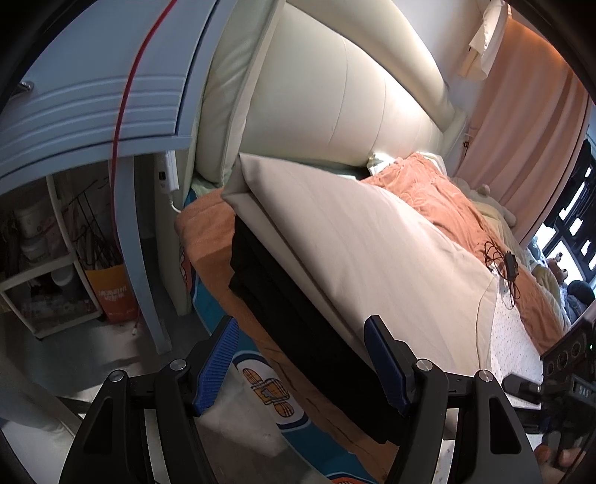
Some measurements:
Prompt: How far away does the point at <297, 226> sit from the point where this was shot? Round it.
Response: 16 cm

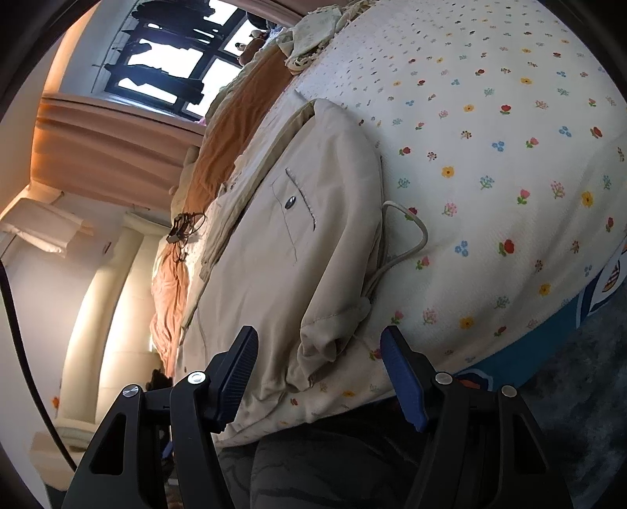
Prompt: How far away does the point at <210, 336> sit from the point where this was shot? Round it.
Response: 31 cm

